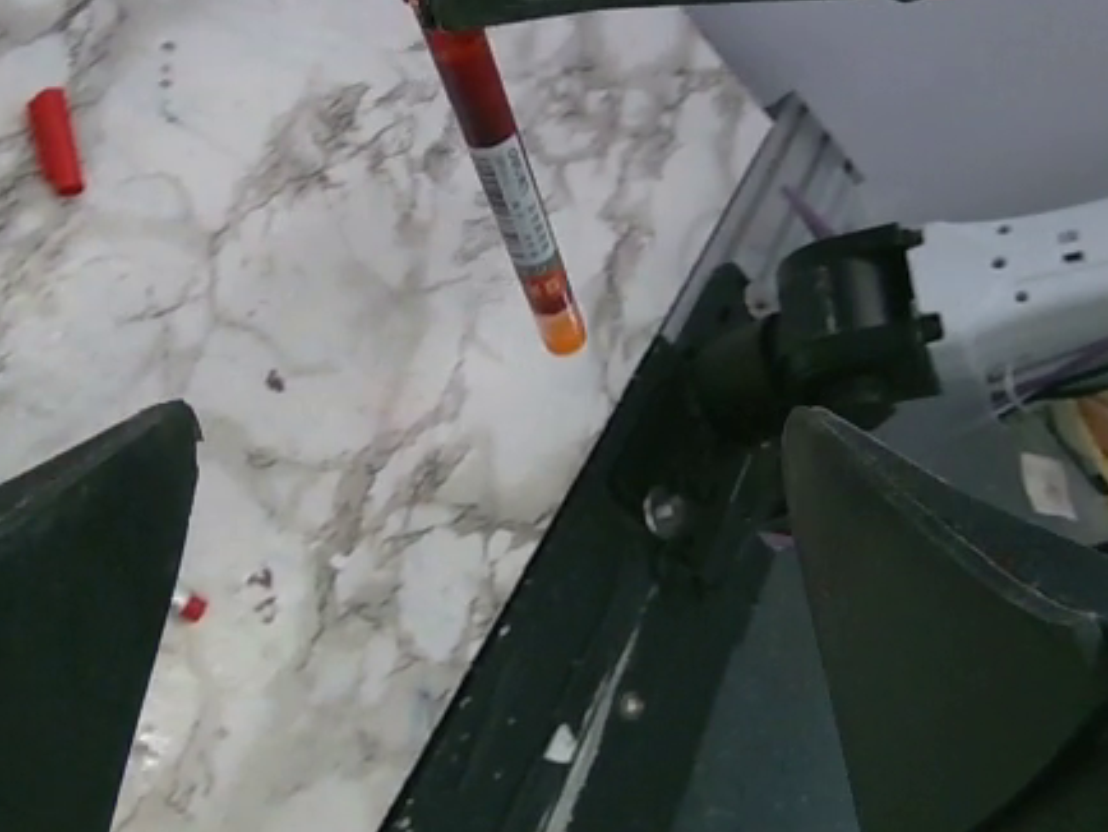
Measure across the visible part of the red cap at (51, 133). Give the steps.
Physical size ~ 4.3 cm
Edges: (43, 89), (64, 194)
Size in pixels = sqrt((64 - 43)**2 + (194 - 89)**2) = 107 px
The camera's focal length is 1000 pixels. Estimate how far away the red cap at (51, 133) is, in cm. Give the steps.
Depth = focal length * physical size / size in pixels = 1000 * 4.3 / 107 = 40.2 cm
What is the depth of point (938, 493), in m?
0.10
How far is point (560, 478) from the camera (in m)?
0.49
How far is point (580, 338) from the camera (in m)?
0.21
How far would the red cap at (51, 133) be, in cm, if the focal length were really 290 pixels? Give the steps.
Depth = focal length * physical size / size in pixels = 290 * 4.3 / 107 = 11.7 cm
